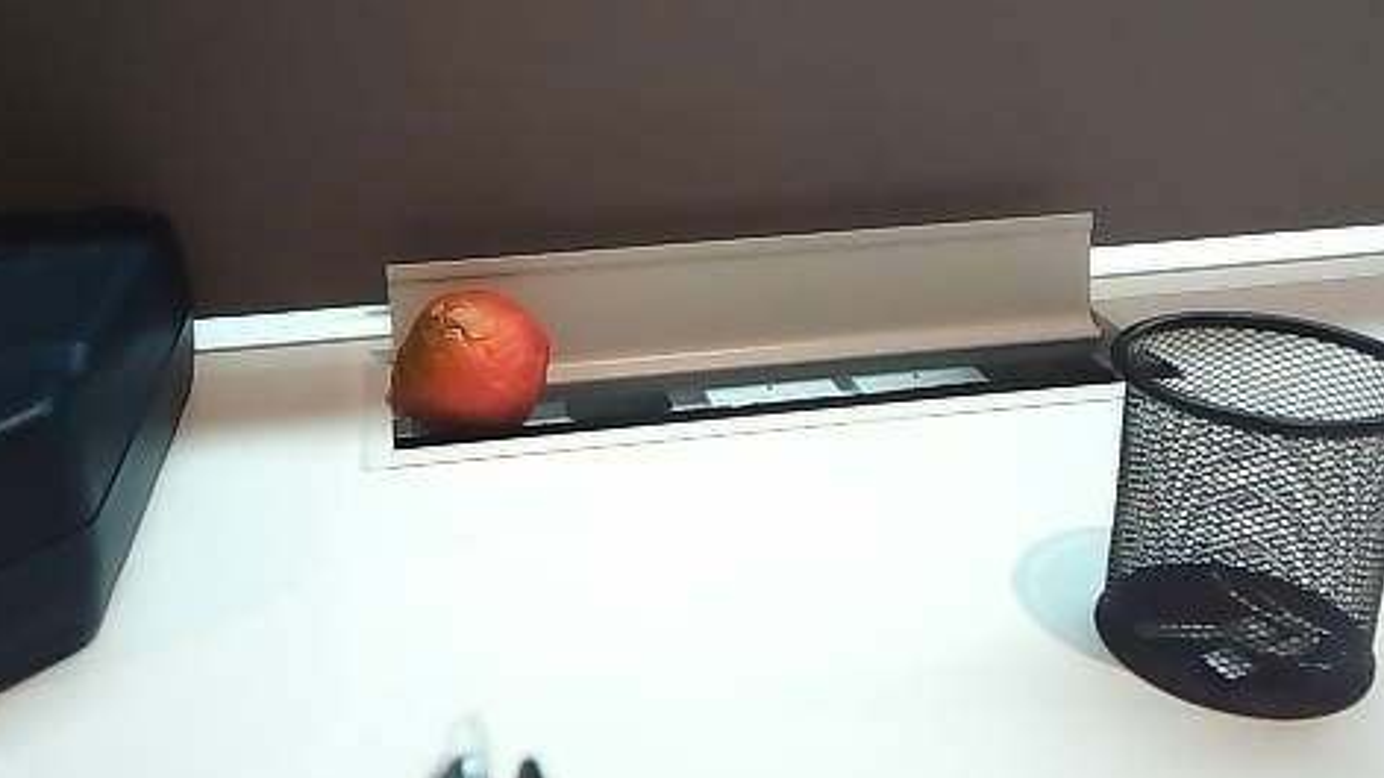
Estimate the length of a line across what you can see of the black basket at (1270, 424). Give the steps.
Physical size ≈ 12.8 cm
Opposite edges: (1198, 700), (1289, 317)
Size in the image = √((1289 - 1198)² + (700 - 317)²) = 394 px
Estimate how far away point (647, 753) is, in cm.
39.6
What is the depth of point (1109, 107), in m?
0.717
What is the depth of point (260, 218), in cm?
66.8
